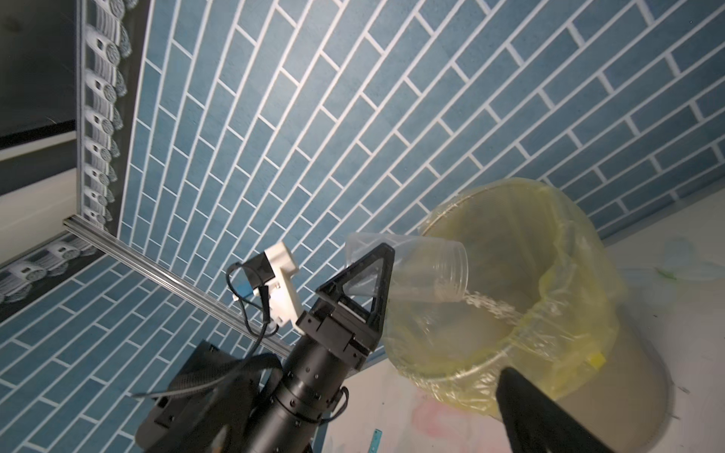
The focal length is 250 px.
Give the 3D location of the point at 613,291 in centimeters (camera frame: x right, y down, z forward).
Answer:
(18.9, 4.0, 19.4)

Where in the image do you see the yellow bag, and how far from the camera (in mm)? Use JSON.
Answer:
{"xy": [565, 250], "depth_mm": 204}

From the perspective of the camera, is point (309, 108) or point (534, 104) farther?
point (309, 108)

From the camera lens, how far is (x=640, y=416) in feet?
0.97

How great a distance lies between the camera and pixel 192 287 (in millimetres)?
811

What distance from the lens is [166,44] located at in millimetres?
444

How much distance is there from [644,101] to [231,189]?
753 millimetres

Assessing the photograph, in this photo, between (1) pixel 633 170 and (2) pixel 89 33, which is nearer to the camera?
(1) pixel 633 170

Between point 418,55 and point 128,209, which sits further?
point 128,209

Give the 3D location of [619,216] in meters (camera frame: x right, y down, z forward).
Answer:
(0.468, -0.032, 0.469)

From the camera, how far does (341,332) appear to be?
0.20 metres

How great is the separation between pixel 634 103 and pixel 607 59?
0.08 meters

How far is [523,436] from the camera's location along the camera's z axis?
0.08m

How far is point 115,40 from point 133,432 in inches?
30.19

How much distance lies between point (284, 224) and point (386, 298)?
1.502 feet

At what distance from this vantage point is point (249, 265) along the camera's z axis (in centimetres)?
24.0

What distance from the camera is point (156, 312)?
73.9 centimetres

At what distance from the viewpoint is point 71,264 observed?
2.231 ft
